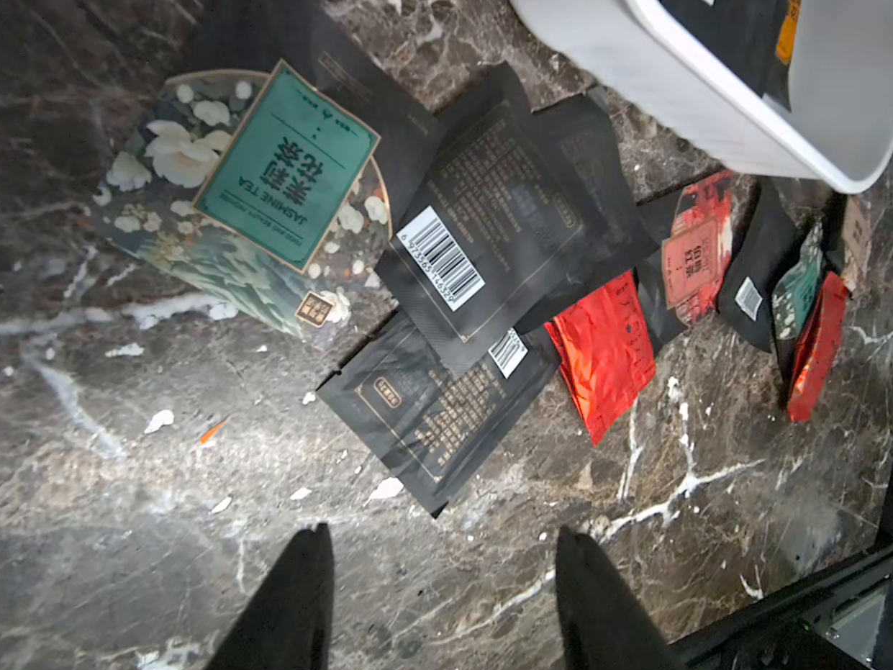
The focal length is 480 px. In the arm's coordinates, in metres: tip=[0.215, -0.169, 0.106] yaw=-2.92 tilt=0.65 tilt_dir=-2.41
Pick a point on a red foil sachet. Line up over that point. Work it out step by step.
Red foil sachet: pixel (604, 352)
Spot straight below the gripper: (312, 397)
Offset right in the image ≈ 0.134 m
Offset up in the image ≈ -0.005 m, after correcting for the viewing angle (in raw pixels, the point is above the landing spot)
Image right, in the arm's axes = (cos(yaw), sin(yaw)) = (cos(-2.92), sin(-2.92)) = (-0.976, -0.220)
Image up, in the arm's axes = (-sin(yaw), cos(yaw)) = (0.220, -0.976)
Move = offset right × image right + offset up × image up = 0.134 × (-0.976, -0.220) + (-0.005) × (0.220, -0.976) = (-0.132, -0.025) m
Target = tip + move = (0.215, -0.169) + (-0.132, -0.025) = (0.083, -0.194) m
Length of the move = √((-0.132)² + (-0.025)²) = 0.134 m
Lined up before moving (within 0.02 m)? 0.134 ≥ 0.02, so no
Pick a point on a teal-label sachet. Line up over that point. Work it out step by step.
Teal-label sachet: pixel (288, 160)
Spot straight below the gripper: (312, 397)
Offset right in the image ≈ -0.004 m
Offset up in the image ≈ 0.076 m
Image right, in the arm's axes = (cos(yaw), sin(yaw)) = (cos(-2.92), sin(-2.92)) = (-0.976, -0.220)
Image up, in the arm's axes = (-sin(yaw), cos(yaw)) = (0.220, -0.976)
Move = offset right × image right + offset up × image up = -0.004 × (-0.976, -0.220) + 0.076 × (0.220, -0.976) = (0.021, -0.073) m
Target = tip + move = (0.215, -0.169) + (0.021, -0.073) = (0.236, -0.242) m
Length of the move = √(0.021² + (-0.073)²) = 0.076 m
Lined up before moving (within 0.02 m)? 0.076 ≥ 0.02, so no
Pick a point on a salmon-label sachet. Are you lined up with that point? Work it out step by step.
Salmon-label sachet: pixel (693, 258)
Spot straight below the gripper: (312, 397)
Offset right in the image ≈ 0.214 m
Offset up in the image ≈ 0.031 m
Image right, in the arm's axes = (cos(yaw), sin(yaw)) = (cos(-2.92), sin(-2.92)) = (-0.976, -0.220)
Image up, in the arm's axes = (-sin(yaw), cos(yaw)) = (0.220, -0.976)
Move = offset right × image right + offset up × image up = 0.214 × (-0.976, -0.220) + 0.031 × (0.220, -0.976) = (-0.202, -0.077) m
Target = tip + move = (0.215, -0.169) + (-0.202, -0.077) = (0.013, -0.246) m
Length of the move = √((-0.202)² + (-0.077)²) = 0.216 m
Lined up (within 0.02 m)? 0.216 ≥ 0.02, so no
